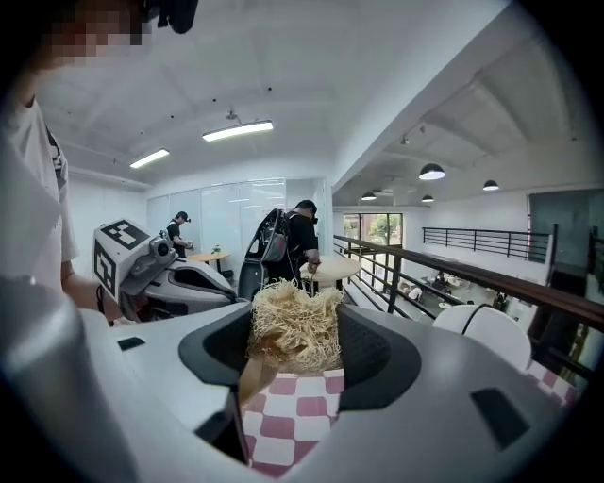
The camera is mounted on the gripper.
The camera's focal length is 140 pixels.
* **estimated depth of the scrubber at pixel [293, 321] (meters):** 0.07
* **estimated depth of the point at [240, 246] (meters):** 3.44
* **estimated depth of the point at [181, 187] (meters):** 3.23
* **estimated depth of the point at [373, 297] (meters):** 1.80
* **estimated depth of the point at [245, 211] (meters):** 3.36
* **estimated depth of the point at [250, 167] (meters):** 3.20
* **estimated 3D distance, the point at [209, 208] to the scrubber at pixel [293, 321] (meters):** 4.06
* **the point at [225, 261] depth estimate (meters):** 3.46
